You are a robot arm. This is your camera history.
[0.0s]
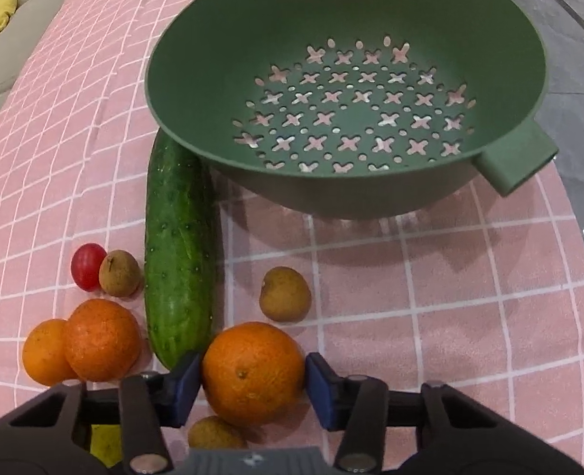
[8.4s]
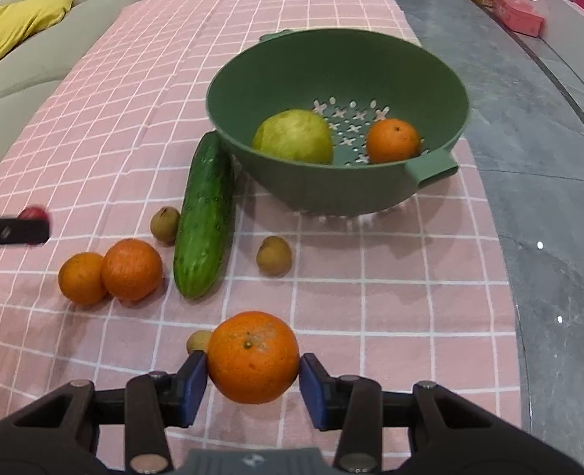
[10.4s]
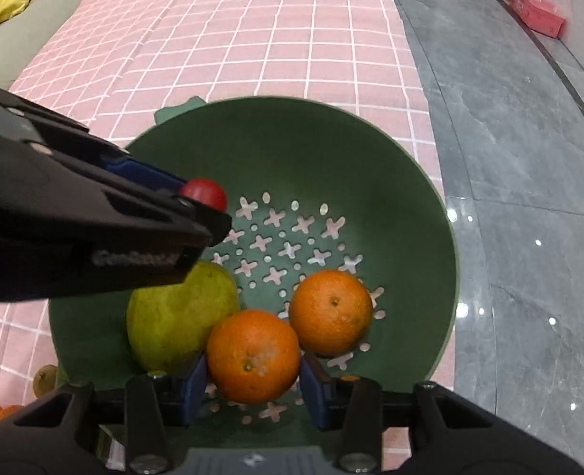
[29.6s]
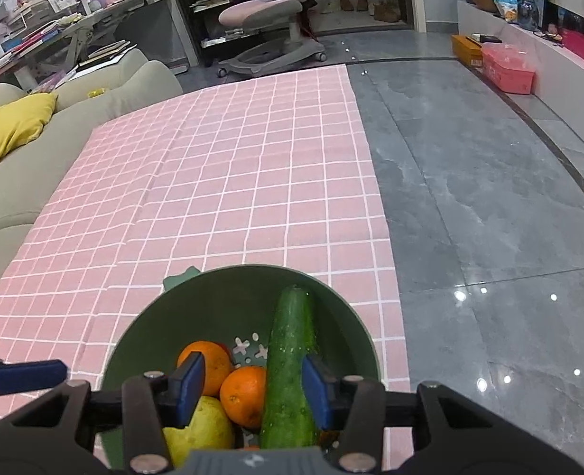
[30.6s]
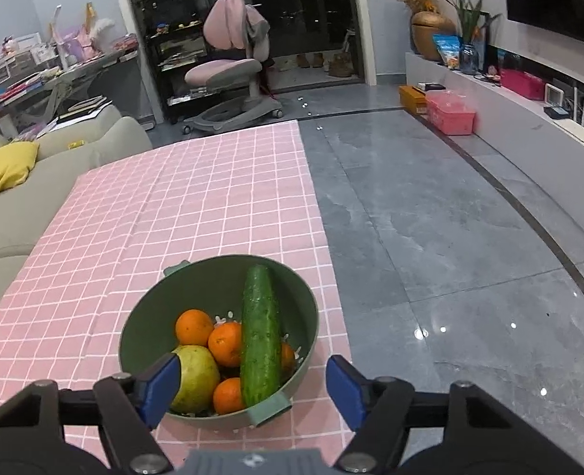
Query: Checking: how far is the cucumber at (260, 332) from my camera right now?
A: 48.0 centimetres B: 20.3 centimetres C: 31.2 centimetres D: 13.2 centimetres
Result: C
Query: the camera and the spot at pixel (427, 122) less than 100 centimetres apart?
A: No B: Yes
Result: A
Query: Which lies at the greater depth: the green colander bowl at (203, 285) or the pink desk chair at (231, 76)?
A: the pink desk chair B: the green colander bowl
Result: A
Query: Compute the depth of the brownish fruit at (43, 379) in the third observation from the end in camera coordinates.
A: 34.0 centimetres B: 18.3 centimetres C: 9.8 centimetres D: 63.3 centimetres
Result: B
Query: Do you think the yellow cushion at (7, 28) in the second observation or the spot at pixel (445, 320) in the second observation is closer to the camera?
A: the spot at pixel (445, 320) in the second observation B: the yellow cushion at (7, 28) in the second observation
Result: A
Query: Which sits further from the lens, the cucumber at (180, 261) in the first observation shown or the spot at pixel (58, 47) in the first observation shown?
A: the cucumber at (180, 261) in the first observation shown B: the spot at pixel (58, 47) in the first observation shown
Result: B
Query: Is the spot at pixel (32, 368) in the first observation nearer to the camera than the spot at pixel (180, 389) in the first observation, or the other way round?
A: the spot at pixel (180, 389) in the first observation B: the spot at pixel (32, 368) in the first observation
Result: A
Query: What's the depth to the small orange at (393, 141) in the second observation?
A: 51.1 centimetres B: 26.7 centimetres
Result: B
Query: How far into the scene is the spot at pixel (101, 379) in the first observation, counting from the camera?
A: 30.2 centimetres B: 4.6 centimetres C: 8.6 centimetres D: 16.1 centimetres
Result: D
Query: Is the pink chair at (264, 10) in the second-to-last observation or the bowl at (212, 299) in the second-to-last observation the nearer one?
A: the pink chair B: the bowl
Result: B
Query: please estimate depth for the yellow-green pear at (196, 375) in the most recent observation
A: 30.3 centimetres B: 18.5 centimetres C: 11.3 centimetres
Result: A
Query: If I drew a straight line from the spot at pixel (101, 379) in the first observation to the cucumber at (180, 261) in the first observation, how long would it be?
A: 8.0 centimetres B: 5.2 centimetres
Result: A
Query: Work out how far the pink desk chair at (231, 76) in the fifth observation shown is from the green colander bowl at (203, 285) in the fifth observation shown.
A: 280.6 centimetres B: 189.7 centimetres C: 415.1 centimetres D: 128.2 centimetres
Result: B
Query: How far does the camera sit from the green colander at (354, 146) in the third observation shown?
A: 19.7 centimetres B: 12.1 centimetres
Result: A
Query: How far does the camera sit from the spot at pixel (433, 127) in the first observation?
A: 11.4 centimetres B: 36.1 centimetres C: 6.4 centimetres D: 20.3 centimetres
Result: D
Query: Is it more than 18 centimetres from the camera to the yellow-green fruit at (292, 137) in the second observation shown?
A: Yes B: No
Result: A
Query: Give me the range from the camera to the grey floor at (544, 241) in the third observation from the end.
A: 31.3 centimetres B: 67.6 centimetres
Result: B
